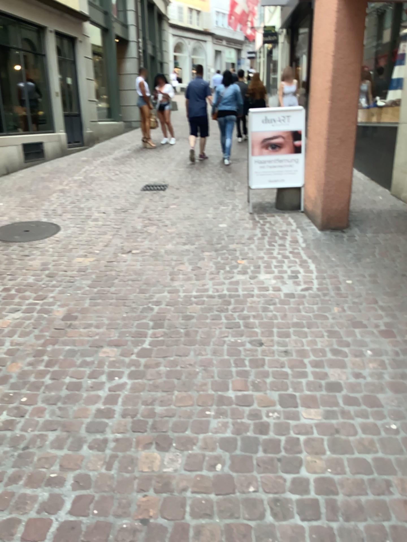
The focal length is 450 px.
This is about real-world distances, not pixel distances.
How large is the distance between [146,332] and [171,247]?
153 centimetres

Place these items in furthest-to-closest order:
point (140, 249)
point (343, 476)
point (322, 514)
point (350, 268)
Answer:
point (140, 249) > point (350, 268) > point (343, 476) > point (322, 514)

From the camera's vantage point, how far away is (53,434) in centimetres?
210

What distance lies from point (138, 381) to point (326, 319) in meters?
1.31

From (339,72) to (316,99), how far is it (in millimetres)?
333

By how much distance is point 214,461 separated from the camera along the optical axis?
192cm

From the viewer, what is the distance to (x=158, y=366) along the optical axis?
257 cm

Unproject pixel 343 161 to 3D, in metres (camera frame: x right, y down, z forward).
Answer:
(1.39, -1.03, 4.39)

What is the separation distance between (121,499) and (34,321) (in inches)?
65.6

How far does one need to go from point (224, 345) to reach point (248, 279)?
0.93 m

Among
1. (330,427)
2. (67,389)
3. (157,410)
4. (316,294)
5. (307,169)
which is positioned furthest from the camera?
(307,169)

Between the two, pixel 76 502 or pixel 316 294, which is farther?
pixel 316 294

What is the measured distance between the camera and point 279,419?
2.14 m

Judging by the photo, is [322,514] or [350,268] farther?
[350,268]

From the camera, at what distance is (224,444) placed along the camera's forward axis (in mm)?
2010

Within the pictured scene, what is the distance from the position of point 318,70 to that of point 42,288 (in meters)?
3.25

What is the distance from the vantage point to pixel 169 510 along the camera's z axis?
67.1 inches

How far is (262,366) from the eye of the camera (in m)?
2.53

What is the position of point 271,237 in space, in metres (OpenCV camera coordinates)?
(0.68, -0.28, 4.42)

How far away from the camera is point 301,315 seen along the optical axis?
3.02 m

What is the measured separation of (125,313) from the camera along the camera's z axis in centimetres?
315

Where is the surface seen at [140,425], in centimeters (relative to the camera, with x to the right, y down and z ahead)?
(-30, 77, 214)

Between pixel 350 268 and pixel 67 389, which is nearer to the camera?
pixel 67 389
